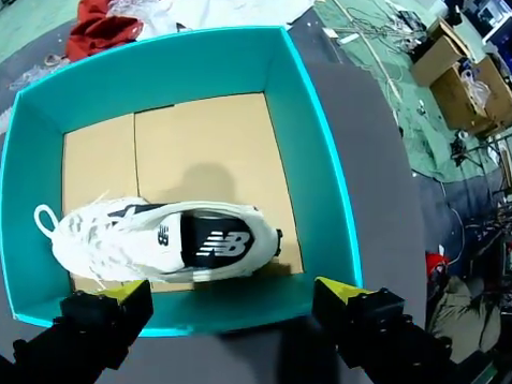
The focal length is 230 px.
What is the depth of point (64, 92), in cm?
22.4
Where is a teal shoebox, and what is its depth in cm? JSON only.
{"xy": [178, 69], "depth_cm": 25.3}
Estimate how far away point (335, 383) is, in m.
0.268
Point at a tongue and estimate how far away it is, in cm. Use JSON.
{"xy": [157, 249], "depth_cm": 19.1}
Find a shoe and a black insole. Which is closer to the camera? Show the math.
Shoe: pixel (128, 238), depth ≈ 19.9 cm
Black insole: pixel (214, 242), depth ≈ 25.2 cm
Compare the depths: 19.9 < 25.2
Closer: shoe
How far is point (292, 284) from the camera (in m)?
0.242
